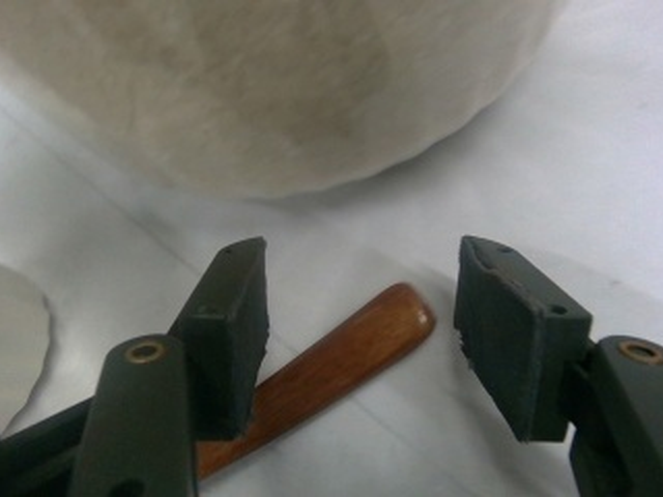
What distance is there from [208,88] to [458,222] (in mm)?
76

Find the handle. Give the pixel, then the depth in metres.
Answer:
(340, 363), 0.111 metres

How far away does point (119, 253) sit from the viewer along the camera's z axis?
15.0 cm

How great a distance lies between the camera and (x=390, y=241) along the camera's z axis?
128mm

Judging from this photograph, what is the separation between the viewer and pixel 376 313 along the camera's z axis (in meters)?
0.114

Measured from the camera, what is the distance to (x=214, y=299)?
76mm

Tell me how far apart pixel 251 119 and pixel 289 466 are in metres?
0.082

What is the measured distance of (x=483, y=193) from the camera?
127mm

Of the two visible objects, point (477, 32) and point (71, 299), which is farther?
point (71, 299)

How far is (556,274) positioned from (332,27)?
81 mm

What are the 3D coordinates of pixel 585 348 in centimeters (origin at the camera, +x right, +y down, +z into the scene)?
(3.9, 1.5, 6.9)

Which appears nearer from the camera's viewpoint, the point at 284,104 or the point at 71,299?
the point at 284,104

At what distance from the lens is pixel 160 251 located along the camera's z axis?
5.75 inches

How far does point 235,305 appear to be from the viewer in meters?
0.075

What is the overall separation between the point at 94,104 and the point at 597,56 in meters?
0.139

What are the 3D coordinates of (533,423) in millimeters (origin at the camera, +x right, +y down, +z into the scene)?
(32, 28, 72)

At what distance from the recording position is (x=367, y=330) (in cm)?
11.2
